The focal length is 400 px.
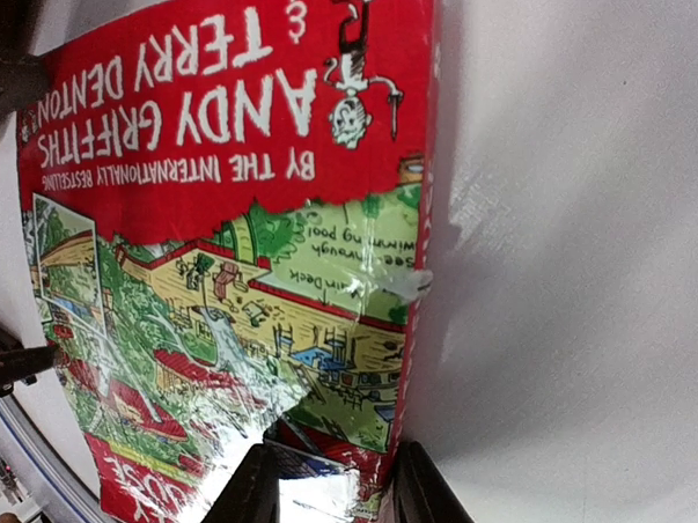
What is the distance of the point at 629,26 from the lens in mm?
47

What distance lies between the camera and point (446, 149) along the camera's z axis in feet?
0.221

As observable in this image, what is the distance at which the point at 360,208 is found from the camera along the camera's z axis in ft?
0.208

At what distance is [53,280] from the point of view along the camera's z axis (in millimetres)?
108

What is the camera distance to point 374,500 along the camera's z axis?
85mm

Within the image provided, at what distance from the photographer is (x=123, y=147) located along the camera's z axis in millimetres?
78

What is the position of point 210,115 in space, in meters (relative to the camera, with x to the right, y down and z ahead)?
(-0.026, -0.027, 0.067)

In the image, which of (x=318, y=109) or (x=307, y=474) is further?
(x=307, y=474)

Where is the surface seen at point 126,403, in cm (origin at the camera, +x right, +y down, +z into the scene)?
(-7.3, 4.7, 11.3)

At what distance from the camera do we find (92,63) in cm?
7.4

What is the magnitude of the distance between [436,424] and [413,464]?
12 millimetres

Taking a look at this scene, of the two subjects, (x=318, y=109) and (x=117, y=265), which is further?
(x=117, y=265)

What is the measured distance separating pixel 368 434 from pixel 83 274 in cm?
9.0

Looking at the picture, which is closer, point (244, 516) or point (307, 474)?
point (244, 516)

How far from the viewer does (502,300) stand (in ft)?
0.236

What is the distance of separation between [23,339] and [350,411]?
0.793ft

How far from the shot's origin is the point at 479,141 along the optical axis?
65 mm

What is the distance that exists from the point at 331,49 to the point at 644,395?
0.294 feet

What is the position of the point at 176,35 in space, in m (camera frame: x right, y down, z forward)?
(-0.033, -0.044, 0.064)

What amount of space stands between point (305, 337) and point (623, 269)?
6.1 cm

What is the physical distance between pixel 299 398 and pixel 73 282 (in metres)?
0.081
